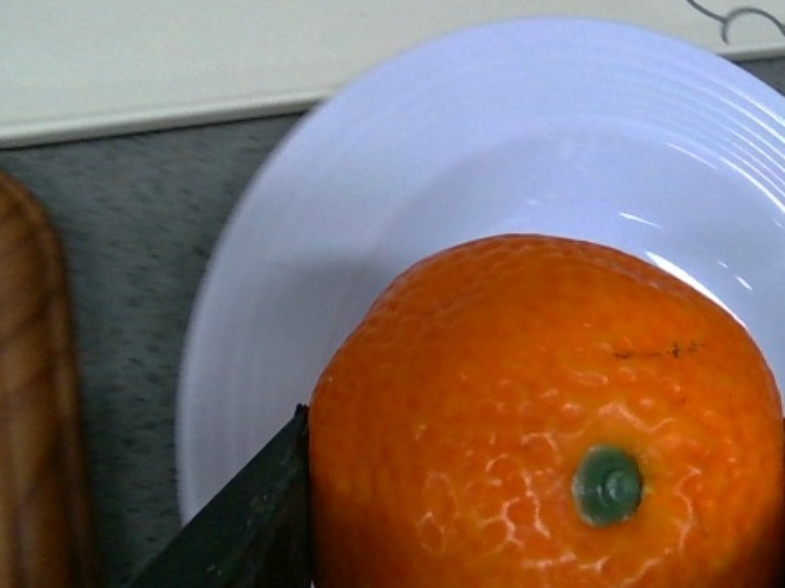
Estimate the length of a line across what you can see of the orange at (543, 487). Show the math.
True size ≈ 5.7 cm
Opposite edges: (312, 487), (784, 487)
Apparent size = 784 - 312 = 472 px
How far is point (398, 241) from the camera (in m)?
0.174
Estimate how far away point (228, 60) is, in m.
0.194
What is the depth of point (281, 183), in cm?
16.0
